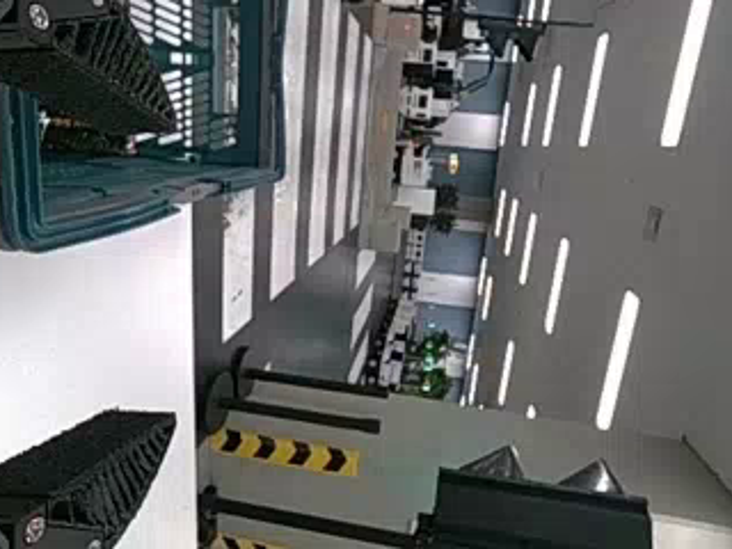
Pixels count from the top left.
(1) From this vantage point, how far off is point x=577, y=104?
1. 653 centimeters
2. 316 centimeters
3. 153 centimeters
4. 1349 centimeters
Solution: 1.
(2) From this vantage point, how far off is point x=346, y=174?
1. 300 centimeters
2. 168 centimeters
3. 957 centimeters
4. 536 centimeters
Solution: 4.
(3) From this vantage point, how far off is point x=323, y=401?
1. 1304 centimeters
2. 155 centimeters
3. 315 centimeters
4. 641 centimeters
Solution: 3.
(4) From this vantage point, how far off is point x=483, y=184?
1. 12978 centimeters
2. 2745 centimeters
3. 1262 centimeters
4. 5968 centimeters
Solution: 3.
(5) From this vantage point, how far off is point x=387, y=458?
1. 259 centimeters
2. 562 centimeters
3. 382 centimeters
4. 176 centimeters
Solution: 1.
